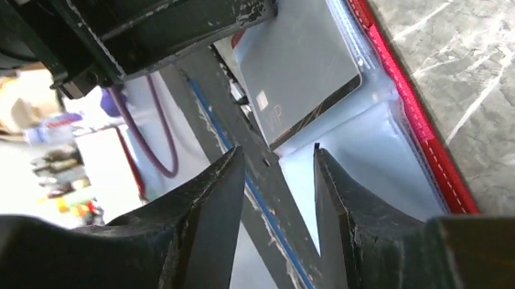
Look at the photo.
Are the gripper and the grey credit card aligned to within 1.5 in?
Yes
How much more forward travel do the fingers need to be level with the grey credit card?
1.5 in
